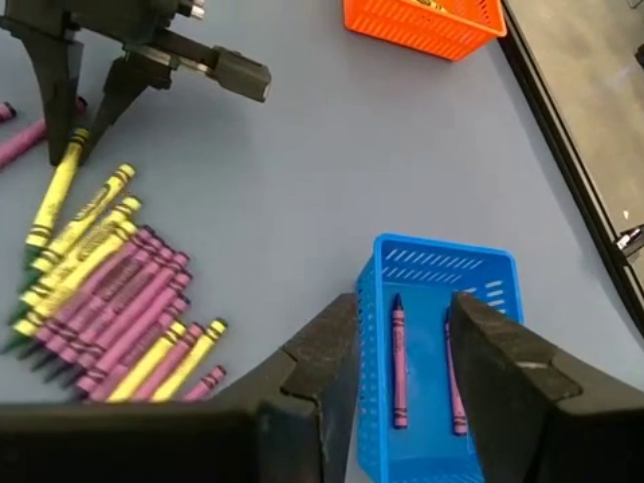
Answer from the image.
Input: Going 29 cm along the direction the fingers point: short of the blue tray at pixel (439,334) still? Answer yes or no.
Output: No
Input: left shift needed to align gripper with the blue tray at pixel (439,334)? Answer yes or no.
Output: No
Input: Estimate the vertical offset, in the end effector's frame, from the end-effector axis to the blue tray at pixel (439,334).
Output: Down: 12.7 cm
